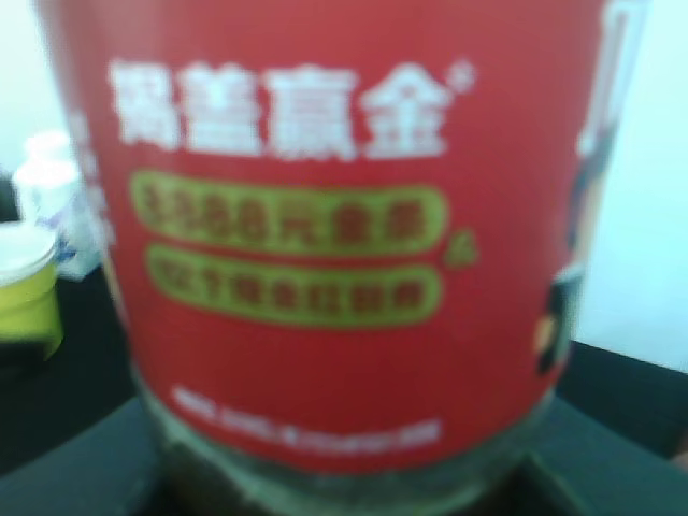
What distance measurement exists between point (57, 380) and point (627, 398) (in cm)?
44.3

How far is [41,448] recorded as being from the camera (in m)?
0.372

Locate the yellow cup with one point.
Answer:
[26, 297]

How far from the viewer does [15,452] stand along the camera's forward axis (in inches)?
14.59

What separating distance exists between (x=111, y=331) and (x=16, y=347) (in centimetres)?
7.4

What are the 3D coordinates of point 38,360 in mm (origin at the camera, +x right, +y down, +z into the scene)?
(-257, 102, 443)

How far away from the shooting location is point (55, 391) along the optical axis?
0.418 meters

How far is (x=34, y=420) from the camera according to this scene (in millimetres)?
394

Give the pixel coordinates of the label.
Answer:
[345,237]

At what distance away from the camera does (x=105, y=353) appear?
454mm

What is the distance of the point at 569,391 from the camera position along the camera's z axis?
0.404 m

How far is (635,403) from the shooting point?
1.286 ft

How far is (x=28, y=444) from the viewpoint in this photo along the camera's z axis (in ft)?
1.232

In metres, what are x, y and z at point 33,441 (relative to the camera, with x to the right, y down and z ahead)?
(-0.222, 0.144, 0.378)
